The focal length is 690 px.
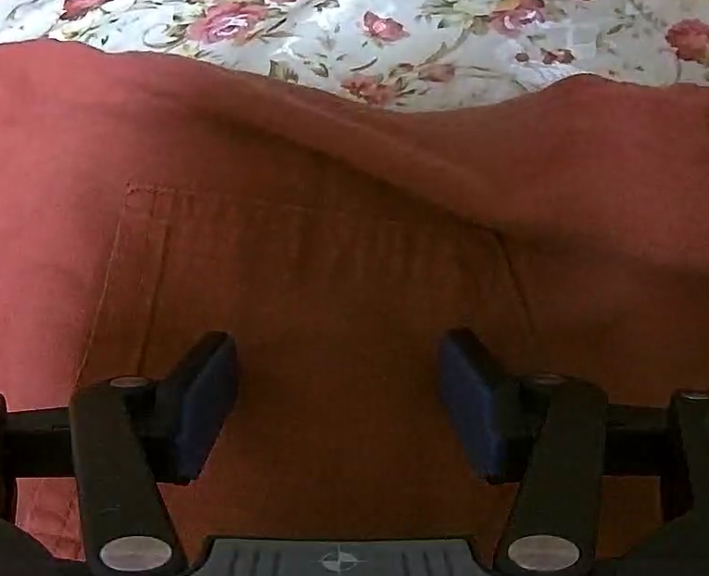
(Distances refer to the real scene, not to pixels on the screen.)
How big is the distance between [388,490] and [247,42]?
162mm

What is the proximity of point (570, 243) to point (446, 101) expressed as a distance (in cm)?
7.0

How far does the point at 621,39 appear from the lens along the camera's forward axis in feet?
0.714

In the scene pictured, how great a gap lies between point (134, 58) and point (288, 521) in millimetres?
135

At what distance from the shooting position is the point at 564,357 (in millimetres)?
145

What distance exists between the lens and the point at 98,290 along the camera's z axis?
164 millimetres

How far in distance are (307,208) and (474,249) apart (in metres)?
0.042

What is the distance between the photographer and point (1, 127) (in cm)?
18.2

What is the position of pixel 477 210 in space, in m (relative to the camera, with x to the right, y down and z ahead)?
(0.030, -0.019, 0.166)

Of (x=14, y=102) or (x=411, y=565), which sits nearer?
(x=411, y=565)

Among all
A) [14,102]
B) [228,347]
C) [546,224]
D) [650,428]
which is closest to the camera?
[650,428]

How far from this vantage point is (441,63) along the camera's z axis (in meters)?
0.216

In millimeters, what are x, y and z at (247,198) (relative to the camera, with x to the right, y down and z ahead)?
(-27, -22, 172)

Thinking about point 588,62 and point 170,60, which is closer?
point 170,60

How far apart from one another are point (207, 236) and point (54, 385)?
5.3cm

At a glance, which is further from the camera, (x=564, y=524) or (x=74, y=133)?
(x=74, y=133)

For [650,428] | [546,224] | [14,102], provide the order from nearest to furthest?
[650,428], [546,224], [14,102]

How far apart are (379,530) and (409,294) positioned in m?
0.055

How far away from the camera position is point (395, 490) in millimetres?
141

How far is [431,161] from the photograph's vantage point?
0.170 m

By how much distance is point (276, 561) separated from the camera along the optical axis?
0.215ft

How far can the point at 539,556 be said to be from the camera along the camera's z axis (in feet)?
0.216

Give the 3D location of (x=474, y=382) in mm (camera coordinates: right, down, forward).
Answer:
(20, 16, 115)
